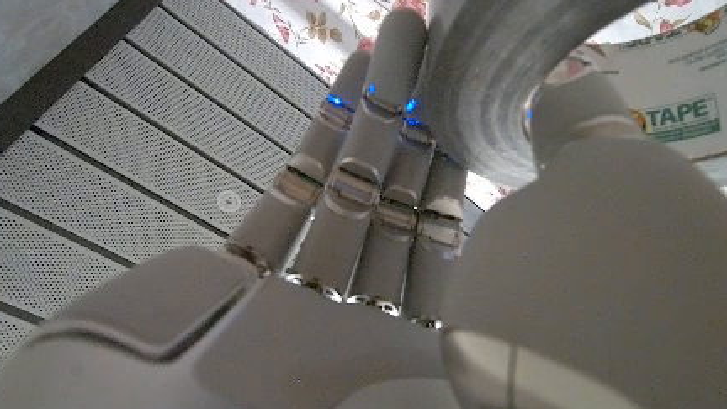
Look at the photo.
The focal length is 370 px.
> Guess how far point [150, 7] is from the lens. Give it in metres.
About 1.078 metres.
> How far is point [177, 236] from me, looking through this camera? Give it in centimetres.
About 107.6 centimetres.
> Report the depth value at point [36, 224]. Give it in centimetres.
About 86.7 centimetres.
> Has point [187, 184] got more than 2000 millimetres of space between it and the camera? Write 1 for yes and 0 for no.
0
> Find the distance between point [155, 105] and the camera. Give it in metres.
About 1.072 metres.
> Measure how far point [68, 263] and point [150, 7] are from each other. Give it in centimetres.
About 67.0 centimetres.
